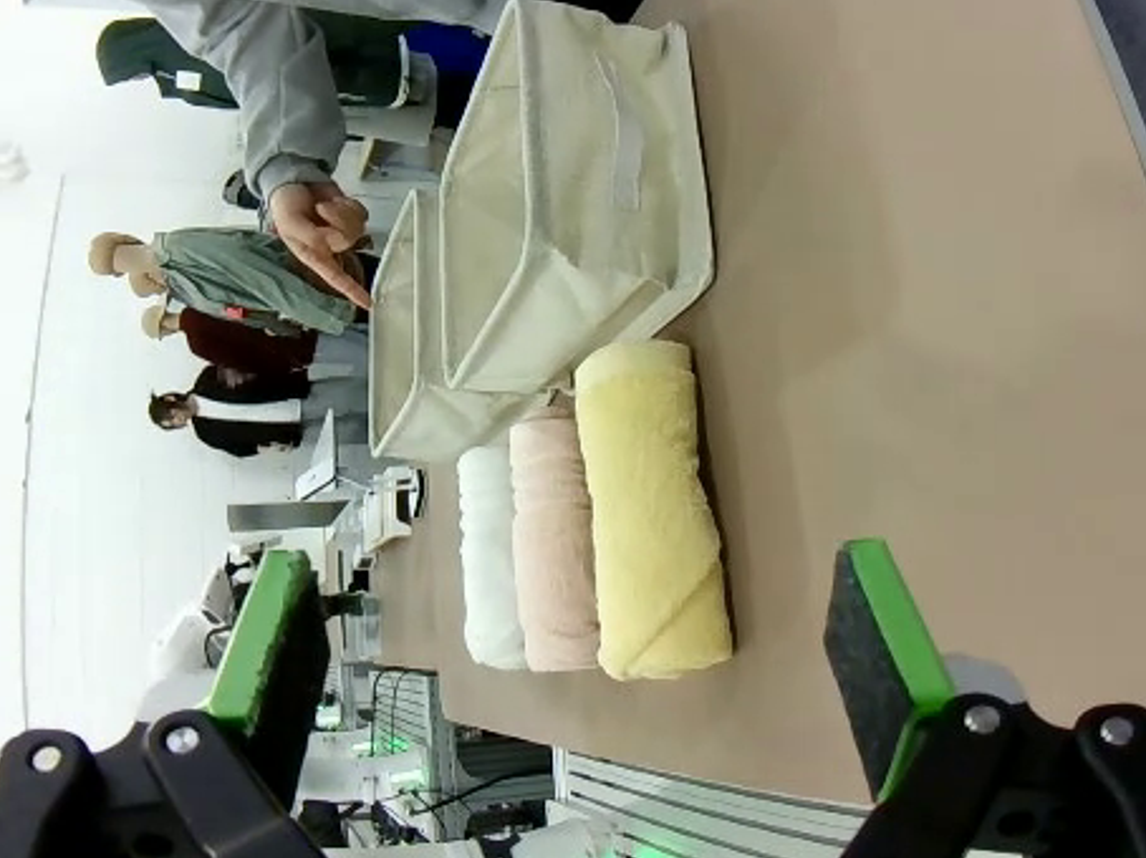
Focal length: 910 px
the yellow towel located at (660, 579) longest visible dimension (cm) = 20.7
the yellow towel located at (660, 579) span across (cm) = 7.2
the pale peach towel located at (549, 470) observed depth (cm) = 72.0
